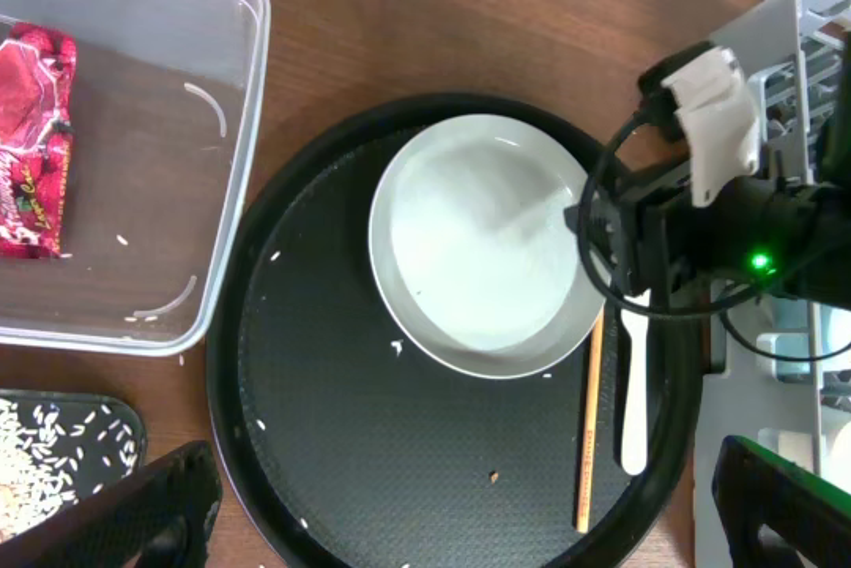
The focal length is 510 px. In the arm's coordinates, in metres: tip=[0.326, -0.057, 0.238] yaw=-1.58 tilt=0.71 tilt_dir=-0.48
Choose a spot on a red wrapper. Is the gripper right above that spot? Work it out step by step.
Red wrapper: pixel (19, 142)
Where the gripper would land: (324, 397)
Gap right in the picture ≈ -0.167 m
Gap up in the picture ≈ 0.134 m
Picture right, in the arm's axes = (cos(yaw), sin(yaw)) = (cos(-1.58), sin(-1.58)) = (-0.009, -1.000)
Picture up, in the arm's axes = (-sin(yaw), cos(yaw)) = (1.000, -0.009)
Move = gap right * picture right + gap up * picture up = -0.167 * (-0.009, -1.000) + 0.134 * (1.000, -0.009) = (0.136, 0.166) m
Target = tip + move = (0.326, -0.057) + (0.136, 0.166) = (0.462, 0.109) m
Length of the move = sqrt(0.136^2 + 0.166^2) = 0.215 m
Lined up (within 0.02 m)? 0.215 >= 0.02, so no
